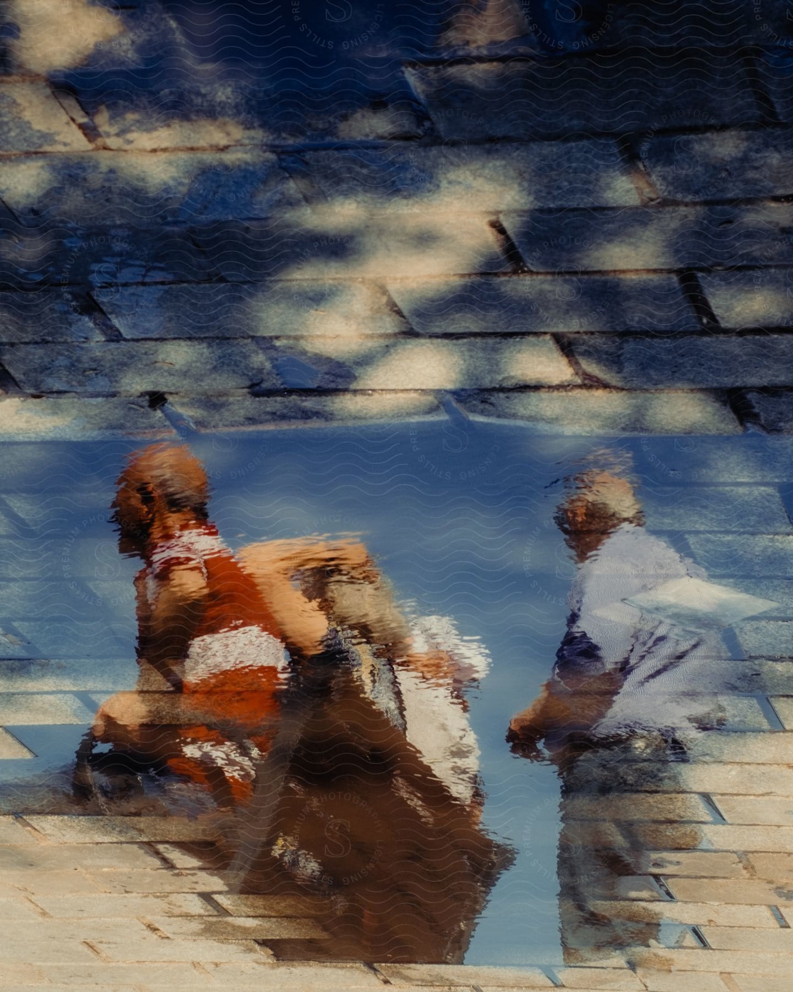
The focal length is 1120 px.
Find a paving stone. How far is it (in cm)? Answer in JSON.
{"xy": [466, 176], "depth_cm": 130.2}
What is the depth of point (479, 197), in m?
1.312
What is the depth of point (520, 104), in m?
1.257
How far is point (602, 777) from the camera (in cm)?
190.1
